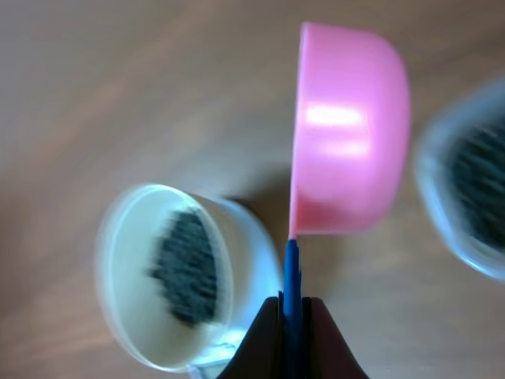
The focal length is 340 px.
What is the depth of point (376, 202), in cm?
10.3
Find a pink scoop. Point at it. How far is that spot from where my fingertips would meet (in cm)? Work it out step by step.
Where the fingertips would meet: pixel (294, 314), depth ≈ 9.5 cm
Pink scoop: pixel (354, 99), depth ≈ 9.5 cm
Forward = object depth − fingertip depth = 9.5 − 9.5 = 0.0 cm
Right of the fingertips ≈ 1.7 cm
Down from the fingertips ≈ -6.0 cm
Total distance = √(forward² + right² + down²) = √(0.0² + 1.7² + (-6.0)²) = 6.2 cm
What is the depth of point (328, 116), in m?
0.095
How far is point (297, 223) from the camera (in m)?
0.104
